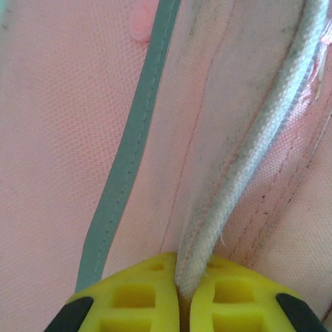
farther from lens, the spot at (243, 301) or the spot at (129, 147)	The spot at (129, 147).
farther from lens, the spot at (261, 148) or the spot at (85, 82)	The spot at (85, 82).
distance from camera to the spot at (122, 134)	4.5 inches.
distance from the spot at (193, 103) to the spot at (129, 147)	1.3 inches.
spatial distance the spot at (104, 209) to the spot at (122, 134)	1.3 inches.
